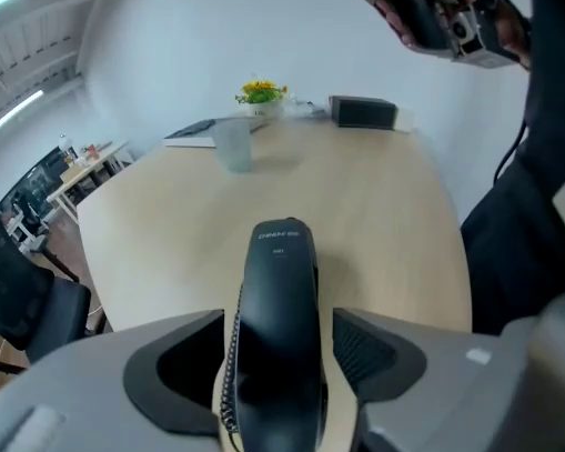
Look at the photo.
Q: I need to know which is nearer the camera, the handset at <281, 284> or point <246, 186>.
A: the handset at <281, 284>
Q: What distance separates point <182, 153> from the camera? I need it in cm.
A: roughly 49.2 centimetres
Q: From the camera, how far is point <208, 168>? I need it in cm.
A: roughly 37.7 centimetres
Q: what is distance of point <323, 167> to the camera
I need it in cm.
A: roughly 32.7 centimetres
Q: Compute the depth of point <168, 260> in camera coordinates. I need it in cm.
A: roughly 19.7 centimetres
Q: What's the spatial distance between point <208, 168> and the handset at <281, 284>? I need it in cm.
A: roughly 37.1 centimetres
